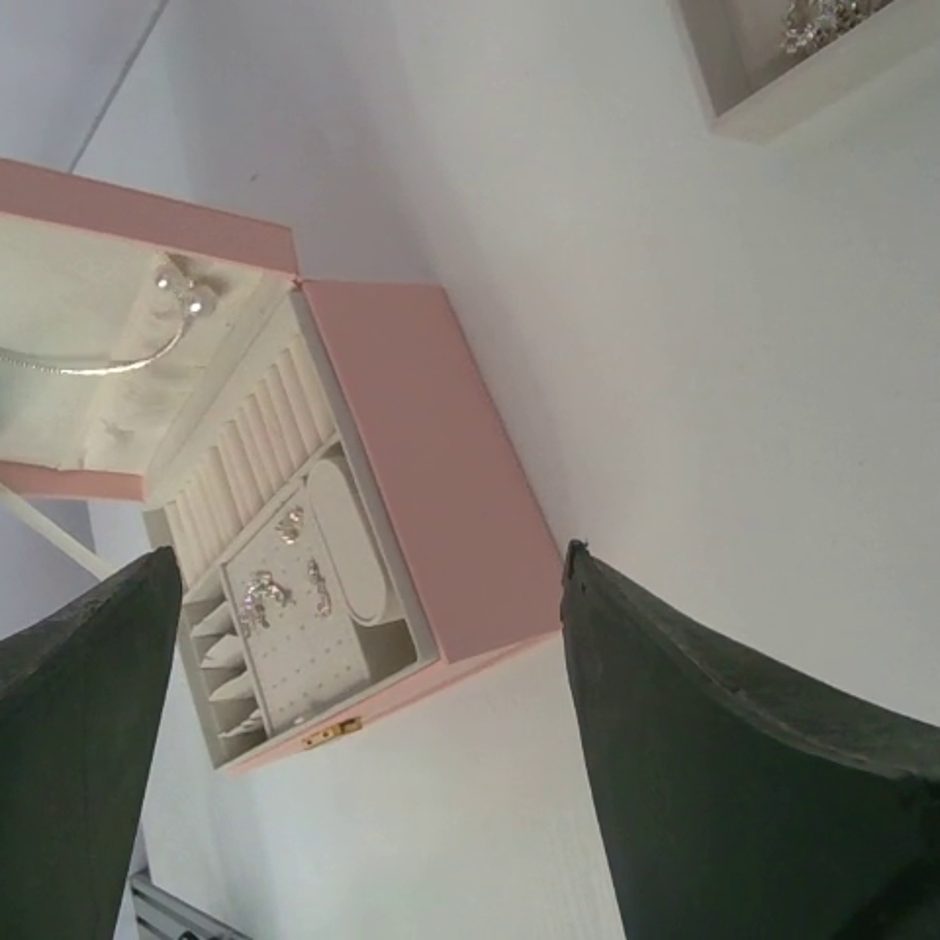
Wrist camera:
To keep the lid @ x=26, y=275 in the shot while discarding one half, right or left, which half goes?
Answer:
right
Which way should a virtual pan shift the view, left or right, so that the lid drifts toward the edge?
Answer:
right
